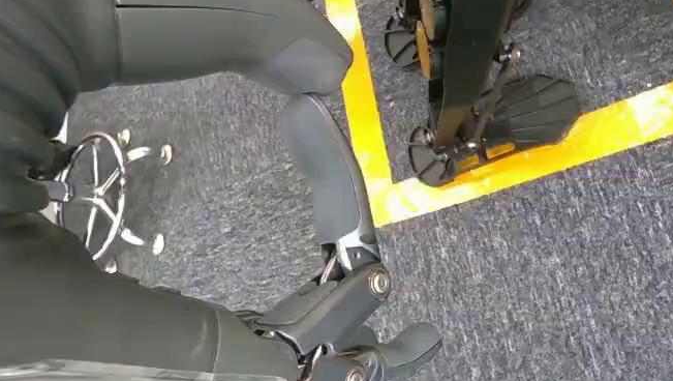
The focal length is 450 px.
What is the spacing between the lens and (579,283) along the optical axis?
0.564 metres

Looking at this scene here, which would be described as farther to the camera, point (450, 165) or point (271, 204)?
point (271, 204)

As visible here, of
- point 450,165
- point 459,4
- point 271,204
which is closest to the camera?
point 459,4

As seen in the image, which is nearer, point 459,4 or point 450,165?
point 459,4

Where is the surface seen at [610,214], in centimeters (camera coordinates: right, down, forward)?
(35.3, 3.1, 55.8)

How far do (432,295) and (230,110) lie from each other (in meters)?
0.639

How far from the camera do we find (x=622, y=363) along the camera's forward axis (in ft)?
1.708

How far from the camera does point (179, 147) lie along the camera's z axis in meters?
1.127

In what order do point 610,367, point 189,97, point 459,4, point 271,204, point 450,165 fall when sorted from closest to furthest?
point 459,4, point 610,367, point 450,165, point 271,204, point 189,97

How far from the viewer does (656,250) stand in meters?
0.522

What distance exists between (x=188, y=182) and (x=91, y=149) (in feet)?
1.444

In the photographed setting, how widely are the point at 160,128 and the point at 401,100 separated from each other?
69.8 centimetres

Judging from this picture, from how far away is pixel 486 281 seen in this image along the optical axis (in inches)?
25.00

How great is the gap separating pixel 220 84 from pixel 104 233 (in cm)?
51.7

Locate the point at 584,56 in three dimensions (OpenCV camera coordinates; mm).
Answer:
(342, -185, 610)

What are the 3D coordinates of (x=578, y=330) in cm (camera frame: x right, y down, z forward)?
(31.3, 18.1, 55.5)

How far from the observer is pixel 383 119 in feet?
2.607

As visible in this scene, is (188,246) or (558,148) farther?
(188,246)

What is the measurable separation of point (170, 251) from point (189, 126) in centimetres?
30.5

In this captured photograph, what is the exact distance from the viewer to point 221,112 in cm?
106.1

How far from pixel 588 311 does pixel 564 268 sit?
0.060m

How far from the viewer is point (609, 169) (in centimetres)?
56.8

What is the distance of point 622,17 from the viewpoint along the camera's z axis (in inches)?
23.23
